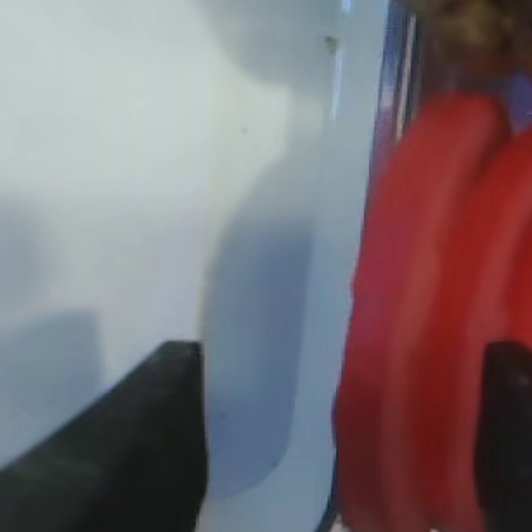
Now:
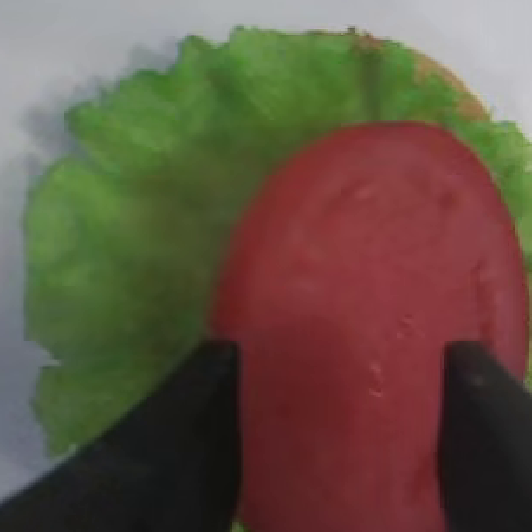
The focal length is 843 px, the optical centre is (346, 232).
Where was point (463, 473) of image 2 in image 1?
on the gripper
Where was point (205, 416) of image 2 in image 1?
on the gripper
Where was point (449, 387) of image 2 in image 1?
on the gripper
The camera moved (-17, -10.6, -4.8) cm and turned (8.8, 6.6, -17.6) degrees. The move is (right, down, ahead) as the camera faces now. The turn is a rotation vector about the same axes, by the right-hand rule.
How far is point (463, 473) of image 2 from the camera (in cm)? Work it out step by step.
Same point in image 1: it moves with the camera, so can't triangulate
Estimated depth ≈ 10.5 cm
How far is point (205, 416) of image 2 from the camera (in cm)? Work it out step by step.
Same point in image 1: it moves with the camera, so can't triangulate
Estimated depth ≈ 9.5 cm
